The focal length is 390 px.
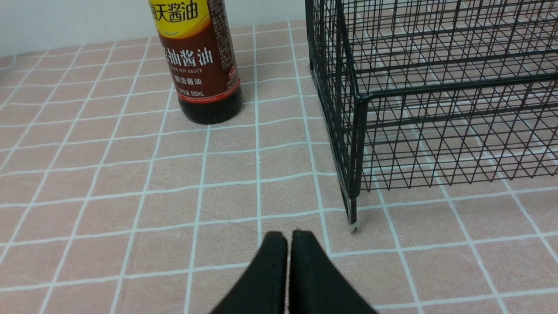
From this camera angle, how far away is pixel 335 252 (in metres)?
0.281

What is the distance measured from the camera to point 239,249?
0.950 feet

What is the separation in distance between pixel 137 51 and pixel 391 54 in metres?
0.329

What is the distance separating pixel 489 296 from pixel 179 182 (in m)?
0.249

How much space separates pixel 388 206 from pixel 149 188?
20.1 centimetres

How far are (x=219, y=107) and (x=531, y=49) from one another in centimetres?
36.4

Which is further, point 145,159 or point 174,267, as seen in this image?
point 145,159

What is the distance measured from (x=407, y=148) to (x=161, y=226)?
0.719 feet

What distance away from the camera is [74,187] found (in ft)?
1.148

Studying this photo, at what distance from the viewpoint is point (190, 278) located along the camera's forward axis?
10.83 inches

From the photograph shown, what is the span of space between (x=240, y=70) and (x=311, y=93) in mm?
100

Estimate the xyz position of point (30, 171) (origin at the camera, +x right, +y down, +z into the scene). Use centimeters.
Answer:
(-23.4, 0.9, 37.0)

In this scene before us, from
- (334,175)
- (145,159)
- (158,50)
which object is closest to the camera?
(334,175)

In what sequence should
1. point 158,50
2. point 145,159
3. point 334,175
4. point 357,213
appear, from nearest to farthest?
point 357,213 → point 334,175 → point 145,159 → point 158,50

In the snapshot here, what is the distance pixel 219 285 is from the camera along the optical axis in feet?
0.884

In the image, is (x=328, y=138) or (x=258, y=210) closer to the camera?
(x=258, y=210)

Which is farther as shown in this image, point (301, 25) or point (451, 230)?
point (301, 25)

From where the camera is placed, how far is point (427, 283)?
25.9cm

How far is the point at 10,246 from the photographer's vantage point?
12.06 inches

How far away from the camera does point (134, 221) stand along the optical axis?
0.316 m

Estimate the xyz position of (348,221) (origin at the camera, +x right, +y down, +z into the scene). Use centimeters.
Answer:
(5.1, 4.5, 29.8)

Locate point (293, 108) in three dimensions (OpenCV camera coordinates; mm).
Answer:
(13, -56, 410)

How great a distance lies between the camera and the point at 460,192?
1.025ft
